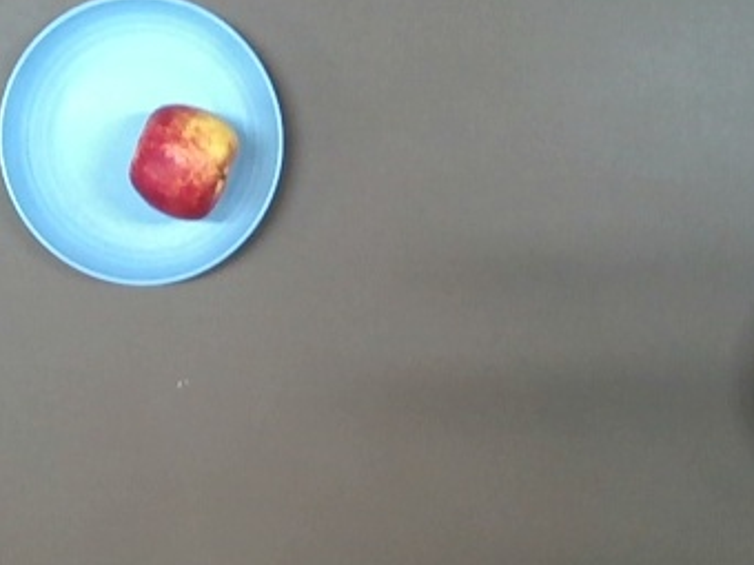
**How far from the camera would you say the apple seen at column 185, row 153 is in mm? A rough figure will do. Just the number.**
546

**How wide is the apple seen at column 185, row 153 from the gripper's point of view in mm? A rough figure will do. Just the number.**
60

**The blue plate seen at column 129, row 54 to the apple seen at column 185, row 153, how far in mm? A rough figure will do. Just the number.**
108

